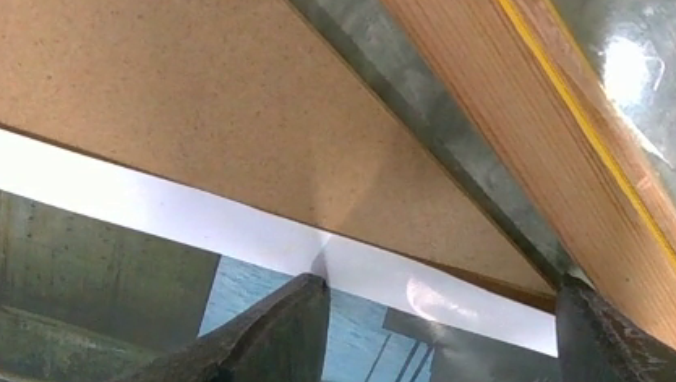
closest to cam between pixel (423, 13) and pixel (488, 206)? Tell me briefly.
Pixel (423, 13) is closest.
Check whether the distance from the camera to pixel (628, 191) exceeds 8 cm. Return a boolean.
True
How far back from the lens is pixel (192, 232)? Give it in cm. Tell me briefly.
Pixel (192, 232) sits about 15.0 cm away.
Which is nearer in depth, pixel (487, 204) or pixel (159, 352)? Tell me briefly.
Pixel (487, 204) is closer.
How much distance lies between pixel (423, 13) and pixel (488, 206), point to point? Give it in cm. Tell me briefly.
It comes to 4.2 cm.
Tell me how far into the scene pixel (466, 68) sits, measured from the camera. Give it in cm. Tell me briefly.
Around 12.4 cm.
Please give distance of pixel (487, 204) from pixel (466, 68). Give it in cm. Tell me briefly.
Somewhere around 3.1 cm.
